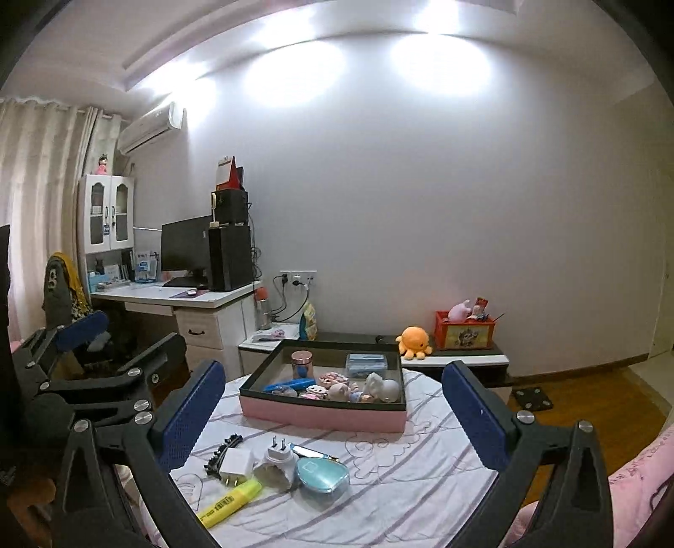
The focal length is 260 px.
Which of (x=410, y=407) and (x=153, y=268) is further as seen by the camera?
(x=153, y=268)

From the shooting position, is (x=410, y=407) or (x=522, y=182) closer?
(x=410, y=407)

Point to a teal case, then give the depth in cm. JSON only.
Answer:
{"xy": [322, 474], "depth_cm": 25.5}

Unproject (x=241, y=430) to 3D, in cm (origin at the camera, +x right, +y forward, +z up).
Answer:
(-14.7, 36.1, -23.1)

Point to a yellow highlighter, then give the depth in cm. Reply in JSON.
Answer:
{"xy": [229, 501], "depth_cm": 20.9}

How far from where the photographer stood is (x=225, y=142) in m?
1.532

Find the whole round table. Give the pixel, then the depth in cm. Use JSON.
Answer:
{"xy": [421, 471], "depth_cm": 26.7}

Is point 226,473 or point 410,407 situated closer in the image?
point 226,473

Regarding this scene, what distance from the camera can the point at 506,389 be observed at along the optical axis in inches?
41.27

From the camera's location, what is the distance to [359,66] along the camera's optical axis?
123.9cm

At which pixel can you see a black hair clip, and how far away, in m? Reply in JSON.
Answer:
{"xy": [223, 452], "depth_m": 0.296}

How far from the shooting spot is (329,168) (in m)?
1.426

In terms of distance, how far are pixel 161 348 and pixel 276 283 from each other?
1526 mm

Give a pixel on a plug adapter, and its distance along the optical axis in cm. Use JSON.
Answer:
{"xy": [276, 463], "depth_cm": 26.1}

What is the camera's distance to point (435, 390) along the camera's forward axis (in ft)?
1.499

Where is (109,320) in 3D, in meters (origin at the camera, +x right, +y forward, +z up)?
(-1.644, 1.387, -0.232)

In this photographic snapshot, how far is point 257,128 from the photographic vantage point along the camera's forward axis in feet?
4.808

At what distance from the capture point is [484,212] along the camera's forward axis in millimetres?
1281

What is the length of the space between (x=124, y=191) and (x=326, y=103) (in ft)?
6.374

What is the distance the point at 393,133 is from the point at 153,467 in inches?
64.45

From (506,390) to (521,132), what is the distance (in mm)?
1569

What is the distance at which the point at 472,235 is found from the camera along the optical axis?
132.4 centimetres
